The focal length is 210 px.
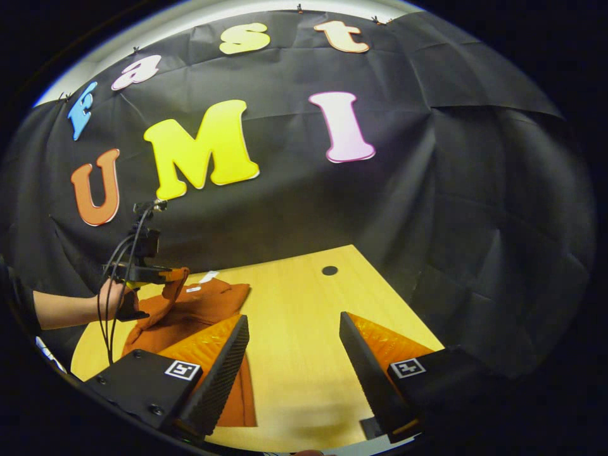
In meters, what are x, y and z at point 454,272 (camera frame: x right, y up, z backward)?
(0.613, -0.198, -0.641)

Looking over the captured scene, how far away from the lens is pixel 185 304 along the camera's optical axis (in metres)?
0.529

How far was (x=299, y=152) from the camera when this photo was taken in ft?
1.930

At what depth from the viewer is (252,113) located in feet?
1.694

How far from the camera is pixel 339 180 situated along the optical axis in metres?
0.651

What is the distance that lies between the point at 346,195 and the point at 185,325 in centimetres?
68.8

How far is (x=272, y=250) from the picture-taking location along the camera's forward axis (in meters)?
0.746

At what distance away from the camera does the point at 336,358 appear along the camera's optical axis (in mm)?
333

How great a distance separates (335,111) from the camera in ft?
1.832

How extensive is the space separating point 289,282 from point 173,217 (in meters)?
0.461

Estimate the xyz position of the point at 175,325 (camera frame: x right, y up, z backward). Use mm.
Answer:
(-362, -313, -427)

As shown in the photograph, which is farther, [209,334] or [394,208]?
[394,208]

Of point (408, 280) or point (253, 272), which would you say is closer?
point (253, 272)

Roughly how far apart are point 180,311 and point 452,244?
1006 millimetres

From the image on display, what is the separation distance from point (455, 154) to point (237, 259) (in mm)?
947

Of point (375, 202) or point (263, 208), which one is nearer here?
point (263, 208)

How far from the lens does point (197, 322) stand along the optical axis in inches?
17.78

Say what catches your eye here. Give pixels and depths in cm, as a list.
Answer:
- sleeve (161, 303): 52.1 cm
